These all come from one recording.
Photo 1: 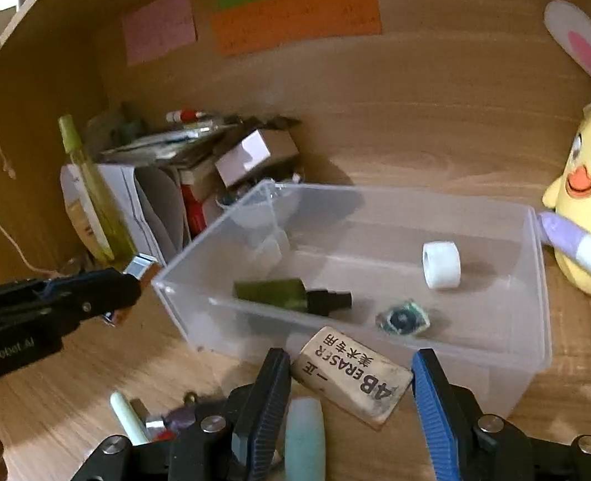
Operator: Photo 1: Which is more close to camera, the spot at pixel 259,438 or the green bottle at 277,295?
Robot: the spot at pixel 259,438
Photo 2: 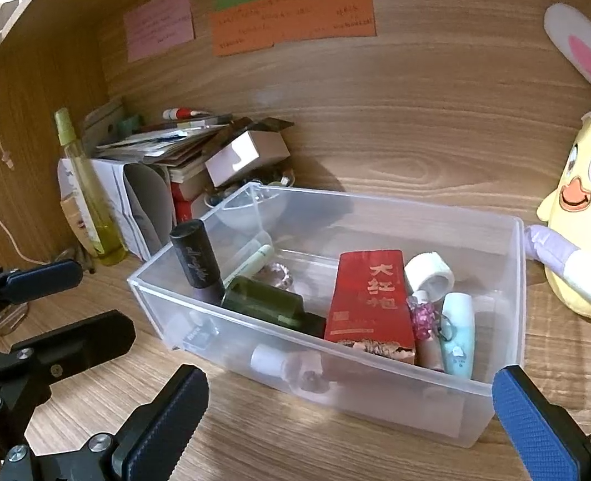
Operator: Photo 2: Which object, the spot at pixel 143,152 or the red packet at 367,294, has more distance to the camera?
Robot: the spot at pixel 143,152
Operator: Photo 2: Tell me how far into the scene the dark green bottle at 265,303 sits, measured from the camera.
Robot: 0.24 metres
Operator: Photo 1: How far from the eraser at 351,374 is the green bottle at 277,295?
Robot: 0.14 metres
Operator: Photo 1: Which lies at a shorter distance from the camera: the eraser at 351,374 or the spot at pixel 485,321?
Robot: the eraser at 351,374
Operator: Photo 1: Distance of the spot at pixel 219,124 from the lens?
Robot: 0.41 metres
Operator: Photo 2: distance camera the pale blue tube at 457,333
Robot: 0.20 metres
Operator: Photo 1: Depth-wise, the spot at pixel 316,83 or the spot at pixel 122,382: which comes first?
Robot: the spot at pixel 122,382
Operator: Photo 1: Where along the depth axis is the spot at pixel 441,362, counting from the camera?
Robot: 0.15 metres
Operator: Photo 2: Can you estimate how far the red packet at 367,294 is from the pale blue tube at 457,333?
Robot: 0.07 metres
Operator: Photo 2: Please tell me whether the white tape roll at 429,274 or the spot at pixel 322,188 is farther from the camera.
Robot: the spot at pixel 322,188
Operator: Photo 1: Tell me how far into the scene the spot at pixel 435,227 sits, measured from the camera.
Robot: 0.28 metres
